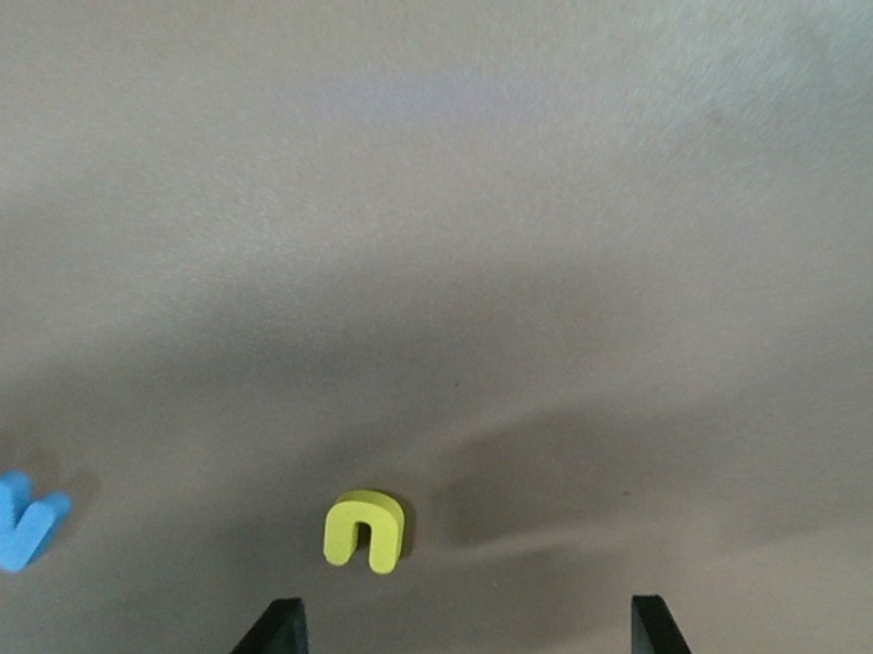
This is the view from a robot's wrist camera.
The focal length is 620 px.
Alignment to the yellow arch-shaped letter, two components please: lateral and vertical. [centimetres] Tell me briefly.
3.6 cm to the left and 1.9 cm up.
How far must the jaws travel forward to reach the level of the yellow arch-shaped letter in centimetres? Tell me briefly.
Around 3.0 cm to go.
